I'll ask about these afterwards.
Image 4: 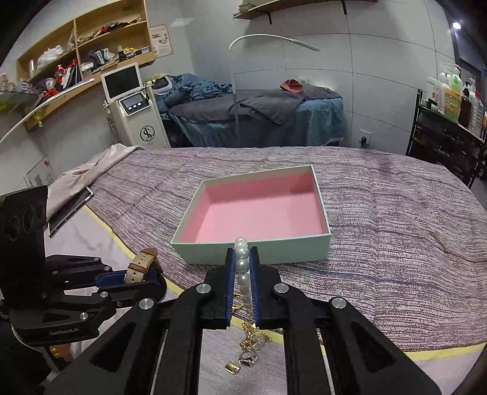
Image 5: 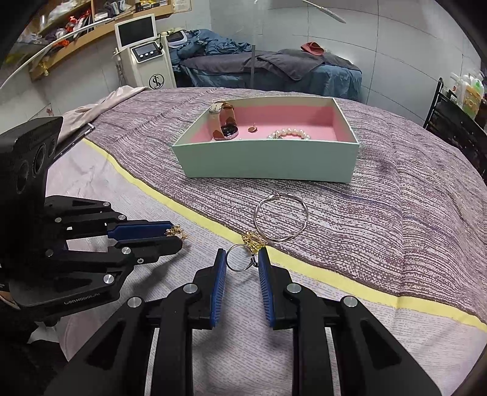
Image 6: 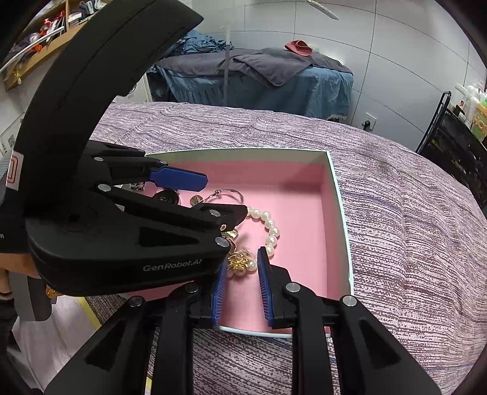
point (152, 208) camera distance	8 cm
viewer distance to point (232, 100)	73 cm
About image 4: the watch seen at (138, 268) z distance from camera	14 cm
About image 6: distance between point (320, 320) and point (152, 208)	8 cm
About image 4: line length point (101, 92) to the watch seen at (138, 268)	182 cm
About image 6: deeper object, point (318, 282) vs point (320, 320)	point (318, 282)
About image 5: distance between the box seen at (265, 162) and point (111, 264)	16 cm
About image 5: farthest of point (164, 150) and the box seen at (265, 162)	point (164, 150)
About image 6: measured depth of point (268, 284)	8 cm
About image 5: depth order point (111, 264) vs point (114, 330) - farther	point (111, 264)
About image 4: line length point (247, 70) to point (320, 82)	82 cm
